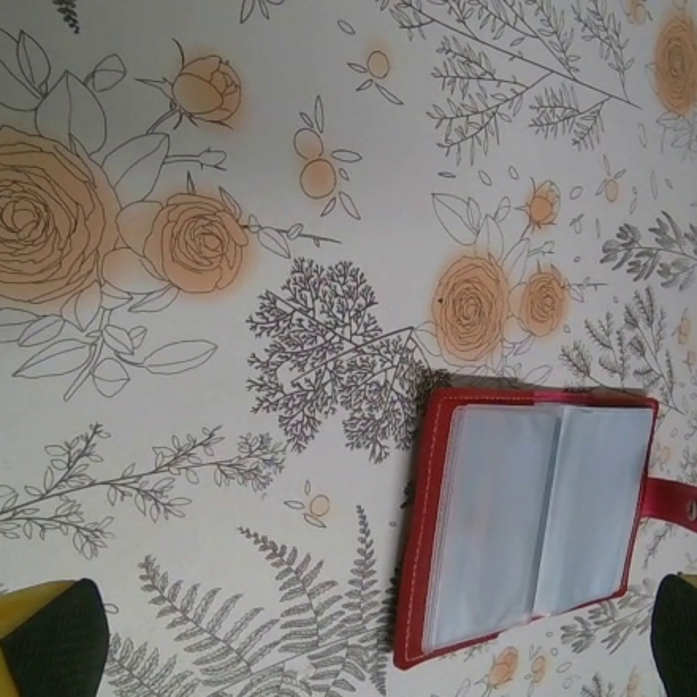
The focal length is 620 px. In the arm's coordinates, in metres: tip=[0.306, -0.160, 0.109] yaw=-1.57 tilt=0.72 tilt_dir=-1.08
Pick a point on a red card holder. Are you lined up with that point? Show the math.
Red card holder: at (666, 499)
Where the gripper would land, going straight down: (164, 471)
Error right in the picture ≈ 0.241 m
Error up in the picture ≈ -0.056 m
Picture right, in the arm's axes = (cos(yaw), sin(yaw)) = (cos(-1.57), sin(-1.57)) = (0.001, -1.000)
Picture up, in the arm's axes = (-sin(yaw), cos(yaw)) = (1.000, 0.001)
Move = error right × picture right + error up × picture up = 0.241 × (0.001, -1.000) + (-0.056) × (1.000, 0.001) = (-0.056, -0.241) m
Target = tip + move = (0.306, -0.160) + (-0.056, -0.241) = (0.250, -0.401) m
Distance to move = √((-0.056)² + (-0.241)²) = 0.247 m
Lined up (within 0.02 m)? 0.247 ≥ 0.02, so no
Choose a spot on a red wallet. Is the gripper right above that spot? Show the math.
Red wallet: at (536, 495)
Where the gripper would land, going straight down: (164, 471)
Error right in the picture ≈ 0.147 m
Error up in the picture ≈ -0.035 m
Picture right, in the arm's axes = (cos(yaw), sin(yaw)) = (cos(-1.57), sin(-1.57)) = (0.001, -1.000)
Picture up, in the arm's axes = (-sin(yaw), cos(yaw)) = (1.000, 0.001)
Move = error right × picture right + error up × picture up = 0.147 × (0.001, -1.000) + (-0.035) × (1.000, 0.001) = (-0.035, -0.147) m
Target = tip + move = (0.306, -0.160) + (-0.035, -0.147) = (0.271, -0.307) m
Distance to move = √((-0.035)² + (-0.147)²) = 0.151 m
Lined up (within 0.02 m)? 0.151 ≥ 0.02, so no
